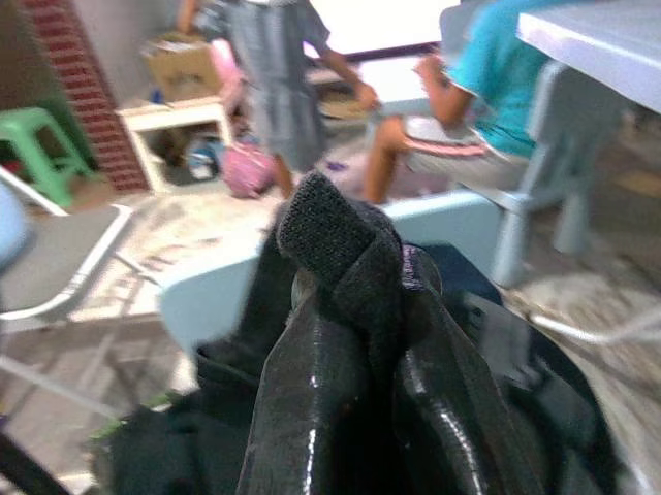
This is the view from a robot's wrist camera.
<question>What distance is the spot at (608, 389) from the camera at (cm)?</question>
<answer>Around 90.8 centimeters.</answer>
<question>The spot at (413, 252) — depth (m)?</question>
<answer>Around 0.092 meters.</answer>
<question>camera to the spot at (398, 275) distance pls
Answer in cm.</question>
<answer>Around 6.8 centimeters.</answer>
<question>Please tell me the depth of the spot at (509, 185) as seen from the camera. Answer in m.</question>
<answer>Around 1.036 meters.</answer>
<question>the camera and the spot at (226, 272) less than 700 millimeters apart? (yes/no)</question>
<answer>Yes.</answer>
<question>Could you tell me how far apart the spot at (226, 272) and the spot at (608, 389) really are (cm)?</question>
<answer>Around 90.8 centimeters.</answer>
